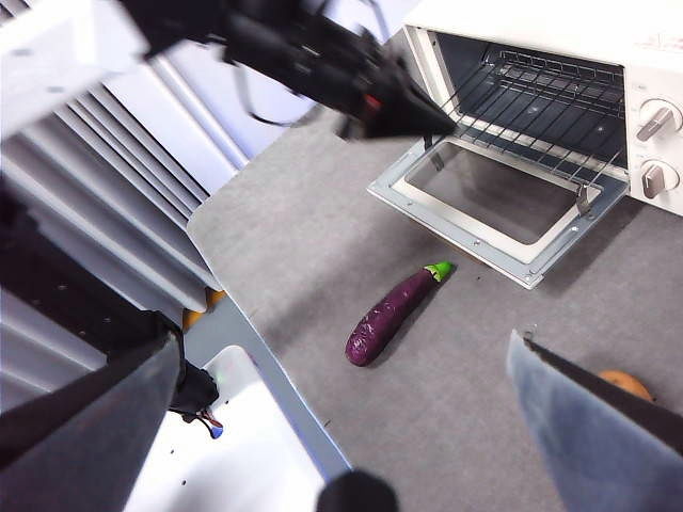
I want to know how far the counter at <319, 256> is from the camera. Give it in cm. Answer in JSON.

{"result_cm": 71.6}

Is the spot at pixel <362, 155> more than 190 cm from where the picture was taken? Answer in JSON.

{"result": false}

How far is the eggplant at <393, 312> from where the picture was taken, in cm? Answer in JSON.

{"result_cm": 56.1}

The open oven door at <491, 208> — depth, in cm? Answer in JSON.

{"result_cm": 63.0}

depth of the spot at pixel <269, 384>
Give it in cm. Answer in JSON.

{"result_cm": 62.7}

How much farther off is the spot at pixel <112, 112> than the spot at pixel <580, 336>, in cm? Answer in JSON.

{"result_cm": 86.1}

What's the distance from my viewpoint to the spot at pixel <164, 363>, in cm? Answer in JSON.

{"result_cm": 11.6}

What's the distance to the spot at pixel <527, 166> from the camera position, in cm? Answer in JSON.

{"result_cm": 61.9}

